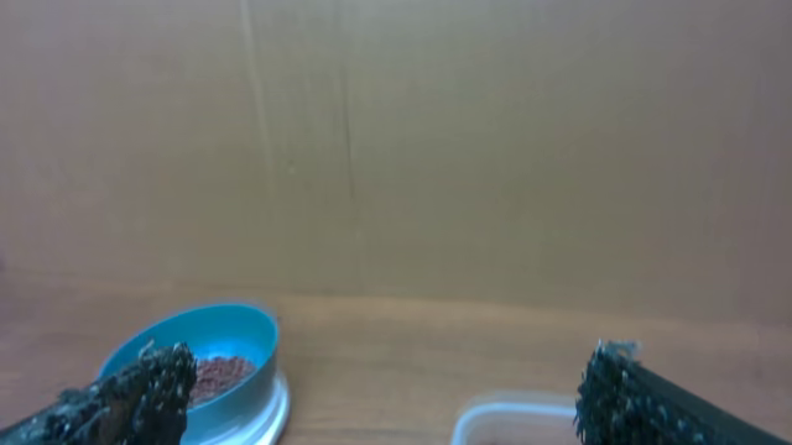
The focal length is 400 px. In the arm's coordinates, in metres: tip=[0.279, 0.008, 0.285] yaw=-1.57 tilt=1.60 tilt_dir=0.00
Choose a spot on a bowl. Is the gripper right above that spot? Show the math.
Bowl: at (224, 329)
Going straight down, the gripper lands: below the image
Offset right in the image ≈ -0.215 m
Offset up in the image ≈ 0.316 m
Image right, in the arm's axes = (cos(yaw), sin(yaw)) = (cos(-1.57), sin(-1.57)) = (0.001, -1.000)
Image up, in the arm's axes = (-sin(yaw), cos(yaw)) = (1.000, 0.001)
Move = offset right × image right + offset up × image up = -0.215 × (0.001, -1.000) + 0.316 × (1.000, 0.001) = (0.316, 0.215) m
New position = tip + move = (0.279, 0.008) + (0.316, 0.215) = (0.595, 0.223) m
Distance to move = √(0.316² + 0.215²) = 0.382 m
Lined up (within 0.02 m)? 0.382 ≥ 0.02, so no
